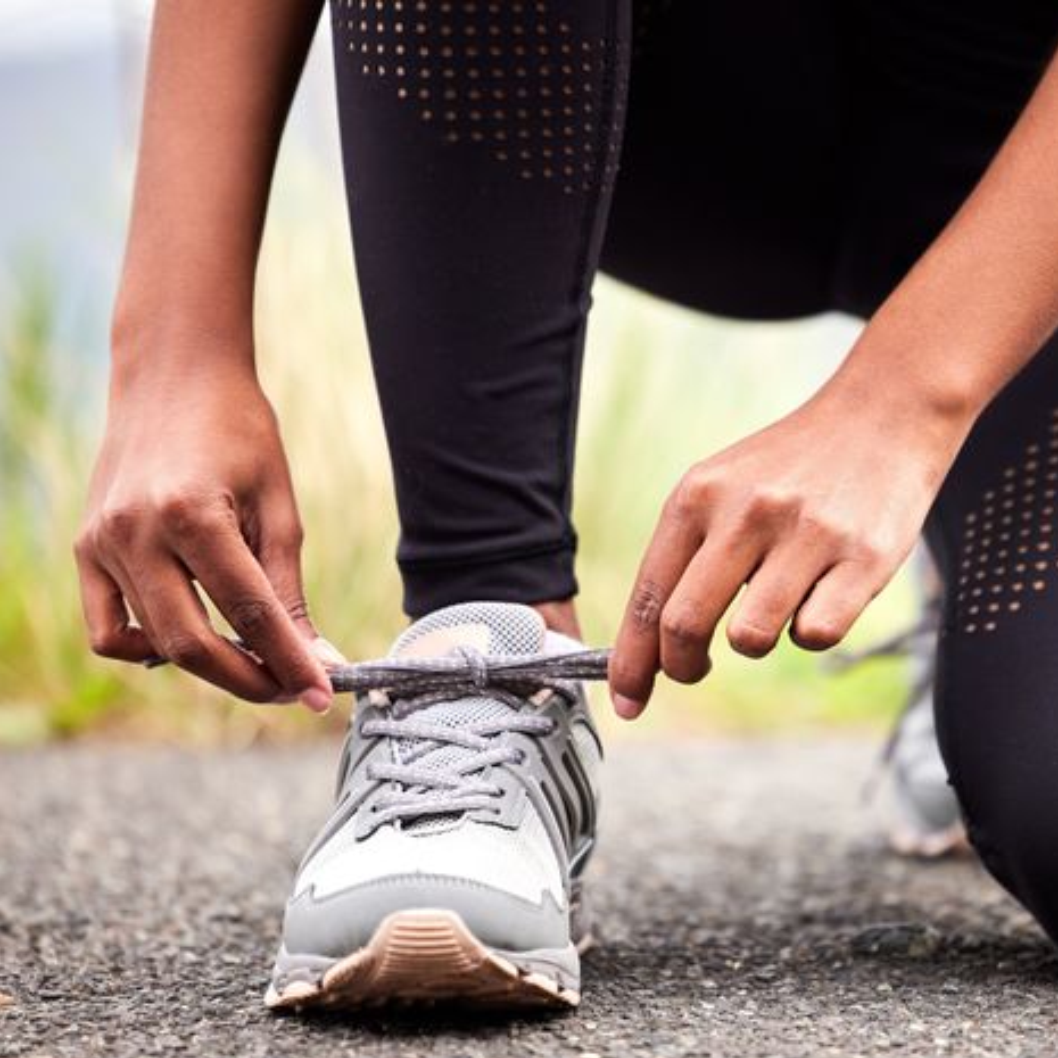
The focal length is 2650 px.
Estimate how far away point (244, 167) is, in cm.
96.2
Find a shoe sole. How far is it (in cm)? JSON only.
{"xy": [426, 972], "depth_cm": 86.6}
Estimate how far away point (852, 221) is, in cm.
116.7
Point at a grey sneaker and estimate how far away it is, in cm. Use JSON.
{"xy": [451, 827], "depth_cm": 90.8}
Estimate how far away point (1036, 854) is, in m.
0.986
